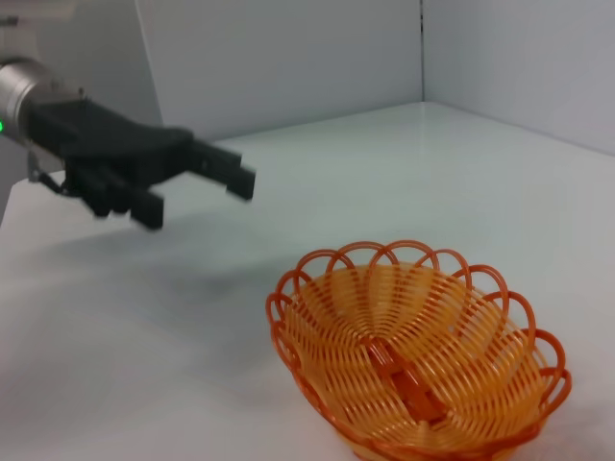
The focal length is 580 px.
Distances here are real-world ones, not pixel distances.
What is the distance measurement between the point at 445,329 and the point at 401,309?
0.033 metres

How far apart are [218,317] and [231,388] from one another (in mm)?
76

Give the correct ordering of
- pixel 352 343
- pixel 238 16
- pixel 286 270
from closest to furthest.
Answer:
pixel 352 343 → pixel 286 270 → pixel 238 16

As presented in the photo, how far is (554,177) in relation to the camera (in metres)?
0.552

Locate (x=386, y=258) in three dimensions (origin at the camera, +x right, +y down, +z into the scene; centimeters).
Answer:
(5.2, 1.9, 41.1)

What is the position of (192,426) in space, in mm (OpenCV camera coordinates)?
(-61, 99, 297)

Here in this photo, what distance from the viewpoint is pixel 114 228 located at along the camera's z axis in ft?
1.835

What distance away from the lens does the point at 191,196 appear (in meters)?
0.621

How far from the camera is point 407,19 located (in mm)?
844

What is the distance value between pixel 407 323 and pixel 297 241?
0.169 meters

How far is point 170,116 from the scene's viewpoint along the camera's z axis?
806 mm

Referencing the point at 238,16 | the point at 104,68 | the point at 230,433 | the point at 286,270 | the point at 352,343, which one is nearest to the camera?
the point at 230,433

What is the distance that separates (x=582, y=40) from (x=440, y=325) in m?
0.407

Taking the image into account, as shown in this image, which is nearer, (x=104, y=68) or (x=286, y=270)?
(x=286, y=270)

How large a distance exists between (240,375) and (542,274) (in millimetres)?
213

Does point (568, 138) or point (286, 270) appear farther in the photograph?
point (568, 138)

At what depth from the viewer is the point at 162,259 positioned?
48.2 centimetres

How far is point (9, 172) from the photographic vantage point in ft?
3.577

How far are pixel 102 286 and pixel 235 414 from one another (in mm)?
199

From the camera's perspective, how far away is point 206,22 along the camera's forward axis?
30.18 inches

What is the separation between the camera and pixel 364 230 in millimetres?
491

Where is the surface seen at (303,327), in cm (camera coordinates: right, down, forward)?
(-0.6, 5.4, 32.9)

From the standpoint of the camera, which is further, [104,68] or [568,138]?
[104,68]
